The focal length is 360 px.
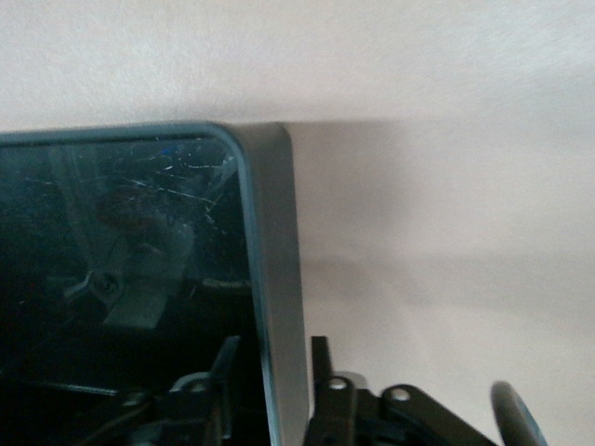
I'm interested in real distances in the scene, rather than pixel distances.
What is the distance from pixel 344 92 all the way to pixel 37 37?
0.181 metres

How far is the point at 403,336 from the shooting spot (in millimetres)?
232

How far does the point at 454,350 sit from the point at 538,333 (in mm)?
50

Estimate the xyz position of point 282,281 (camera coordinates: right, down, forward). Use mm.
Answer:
(-7, 23, 146)

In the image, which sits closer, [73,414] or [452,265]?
[452,265]

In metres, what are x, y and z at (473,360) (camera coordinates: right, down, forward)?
(0.111, 0.087, 0.228)

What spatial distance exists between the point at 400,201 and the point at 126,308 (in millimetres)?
188

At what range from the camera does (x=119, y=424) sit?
0.099 metres

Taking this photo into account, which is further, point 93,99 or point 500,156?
point 93,99

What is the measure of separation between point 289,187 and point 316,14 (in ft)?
0.287

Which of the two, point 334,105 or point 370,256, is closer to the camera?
point 334,105

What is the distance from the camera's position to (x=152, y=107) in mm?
212

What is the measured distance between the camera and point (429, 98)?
0.182 metres

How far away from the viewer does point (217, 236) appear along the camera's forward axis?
0.683ft

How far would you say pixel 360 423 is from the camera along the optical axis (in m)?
0.104

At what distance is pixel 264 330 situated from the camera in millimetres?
119

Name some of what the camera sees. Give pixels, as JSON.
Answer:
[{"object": "box wall", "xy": [279, 279]}]

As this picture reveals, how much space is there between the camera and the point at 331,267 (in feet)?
0.738
